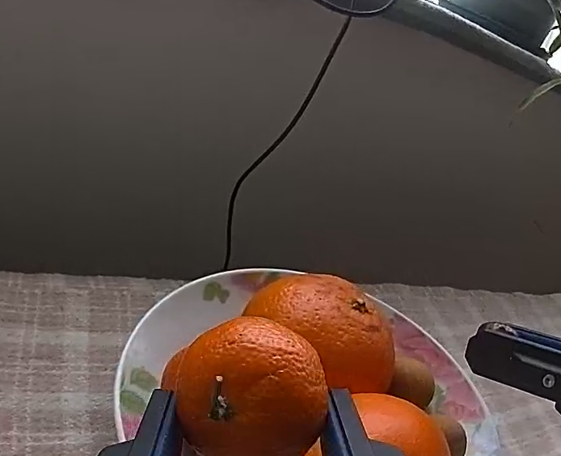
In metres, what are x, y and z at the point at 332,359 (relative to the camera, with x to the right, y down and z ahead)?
(0.021, 0.051, 0.191)

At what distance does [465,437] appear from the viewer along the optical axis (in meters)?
0.200

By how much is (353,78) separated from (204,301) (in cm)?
24.3

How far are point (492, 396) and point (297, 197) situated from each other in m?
0.233

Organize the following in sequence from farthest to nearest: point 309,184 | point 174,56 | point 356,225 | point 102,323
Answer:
point 356,225 → point 309,184 → point 174,56 → point 102,323

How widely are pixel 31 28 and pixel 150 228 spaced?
18.7cm

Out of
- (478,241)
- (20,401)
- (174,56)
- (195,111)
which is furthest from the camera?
(478,241)

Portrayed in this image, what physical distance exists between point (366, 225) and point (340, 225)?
0.029 m

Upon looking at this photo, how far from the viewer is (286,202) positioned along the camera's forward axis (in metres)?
0.435

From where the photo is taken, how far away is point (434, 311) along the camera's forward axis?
349 millimetres

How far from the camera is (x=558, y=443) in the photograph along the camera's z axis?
27.0 cm

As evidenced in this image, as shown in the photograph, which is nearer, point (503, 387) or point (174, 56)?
point (503, 387)

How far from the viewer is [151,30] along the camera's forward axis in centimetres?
31.6

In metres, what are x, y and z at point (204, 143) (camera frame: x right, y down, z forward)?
(-0.057, -0.065, 0.376)

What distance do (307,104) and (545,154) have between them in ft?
1.090

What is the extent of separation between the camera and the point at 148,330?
0.663 ft

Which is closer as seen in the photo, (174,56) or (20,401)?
(20,401)

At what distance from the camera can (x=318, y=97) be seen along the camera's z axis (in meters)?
0.390

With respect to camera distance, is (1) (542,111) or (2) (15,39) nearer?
(2) (15,39)

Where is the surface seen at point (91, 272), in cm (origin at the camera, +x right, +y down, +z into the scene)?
(-16.0, 3.6, 40.0)

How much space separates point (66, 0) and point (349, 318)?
0.874ft

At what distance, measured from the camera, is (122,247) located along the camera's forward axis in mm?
398

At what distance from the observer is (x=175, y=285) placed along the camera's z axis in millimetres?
283
